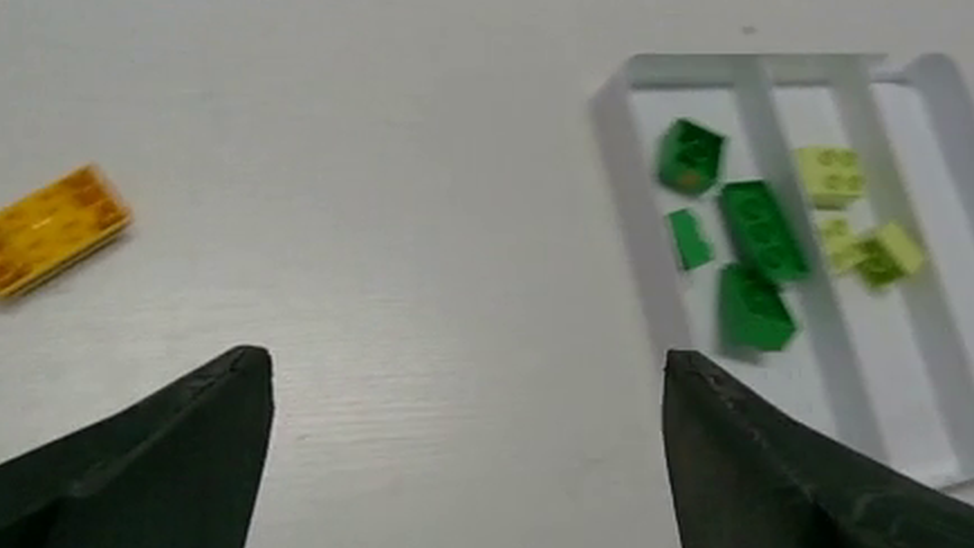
Scanning the image column by column from right to left, which do you reach first, the small pale green brick at column 833, row 180 or the orange-yellow lego at column 46, row 232? Answer: The small pale green brick.
Viewing this photo the right way up, on which side of the orange-yellow lego at column 46, row 232 does the small pale green brick at column 833, row 180 appear: left or right? Answer: Right.
If this photo were placed immediately to the left of another photo, would the dark green lego at column 759, row 227 be closer to the join than to this photo's outer edge? Answer: Yes.
To get rid of the dark green lego at column 759, row 227 with a single half-width crop, which side should I cut away, left or right? Answer: Right.
